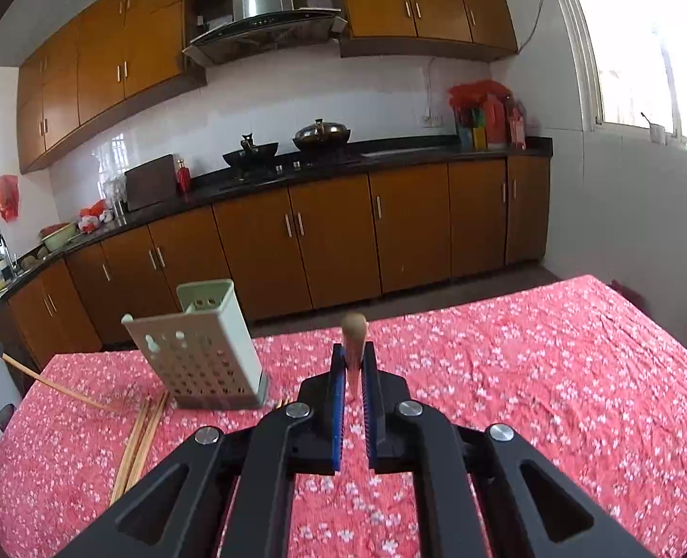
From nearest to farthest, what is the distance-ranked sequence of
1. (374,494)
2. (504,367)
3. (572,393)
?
(374,494), (572,393), (504,367)

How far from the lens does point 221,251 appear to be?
4.517ft

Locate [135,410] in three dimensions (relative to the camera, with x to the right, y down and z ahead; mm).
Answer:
(-299, 186, 311)

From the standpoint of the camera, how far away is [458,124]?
1.68 metres

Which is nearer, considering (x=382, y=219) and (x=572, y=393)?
(x=572, y=393)

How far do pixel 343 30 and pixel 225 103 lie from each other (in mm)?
858

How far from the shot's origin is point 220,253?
1378mm

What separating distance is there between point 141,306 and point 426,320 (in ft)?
5.42

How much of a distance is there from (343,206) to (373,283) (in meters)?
0.46

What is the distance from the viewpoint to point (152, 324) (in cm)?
25.1

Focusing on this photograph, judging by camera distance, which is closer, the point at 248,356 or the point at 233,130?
the point at 248,356

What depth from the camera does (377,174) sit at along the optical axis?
132.4cm

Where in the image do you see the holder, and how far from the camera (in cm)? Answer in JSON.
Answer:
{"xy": [201, 350], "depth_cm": 27.1}

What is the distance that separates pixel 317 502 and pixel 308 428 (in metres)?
0.20

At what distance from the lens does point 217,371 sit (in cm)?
28.8

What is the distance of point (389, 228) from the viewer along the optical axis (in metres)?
1.45

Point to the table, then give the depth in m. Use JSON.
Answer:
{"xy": [545, 374], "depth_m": 0.284}

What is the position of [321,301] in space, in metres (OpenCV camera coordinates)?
(-0.118, 0.123, 1.584)

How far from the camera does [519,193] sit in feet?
4.73
